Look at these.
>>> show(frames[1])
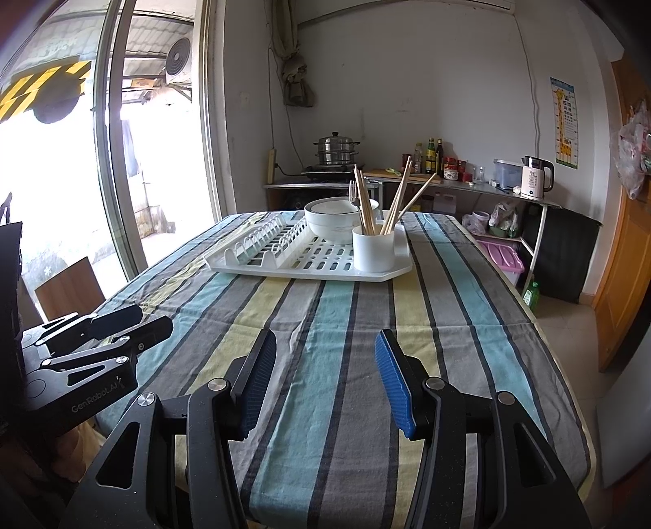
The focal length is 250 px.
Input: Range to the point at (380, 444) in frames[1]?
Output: Approximately 16.2 centimeters.
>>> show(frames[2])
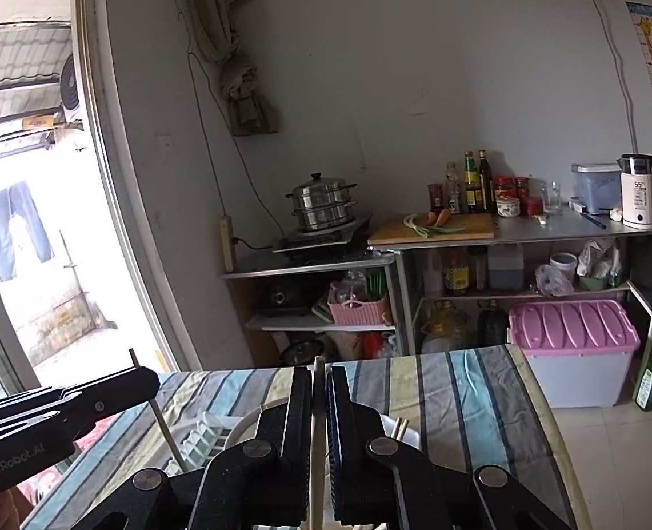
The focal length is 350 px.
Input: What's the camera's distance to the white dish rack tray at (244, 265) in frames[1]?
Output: Approximately 44.0 centimeters.
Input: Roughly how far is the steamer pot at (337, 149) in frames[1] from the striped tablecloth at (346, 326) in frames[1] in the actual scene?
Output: Approximately 141.3 centimeters.
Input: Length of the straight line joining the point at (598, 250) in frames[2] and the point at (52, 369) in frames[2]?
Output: Approximately 413.9 centimeters.
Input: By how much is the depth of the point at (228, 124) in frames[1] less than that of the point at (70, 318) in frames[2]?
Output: 189.2 centimeters.
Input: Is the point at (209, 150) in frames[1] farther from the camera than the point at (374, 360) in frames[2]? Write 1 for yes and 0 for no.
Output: 1
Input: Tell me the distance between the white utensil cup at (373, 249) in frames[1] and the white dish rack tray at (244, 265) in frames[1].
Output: Approximately 23.0 centimeters.
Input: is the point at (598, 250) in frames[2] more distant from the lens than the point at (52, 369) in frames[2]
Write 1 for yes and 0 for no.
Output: 0
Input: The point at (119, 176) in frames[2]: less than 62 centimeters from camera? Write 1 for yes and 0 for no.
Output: 0
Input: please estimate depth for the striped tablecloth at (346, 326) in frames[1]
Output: Approximately 29.7 centimeters.
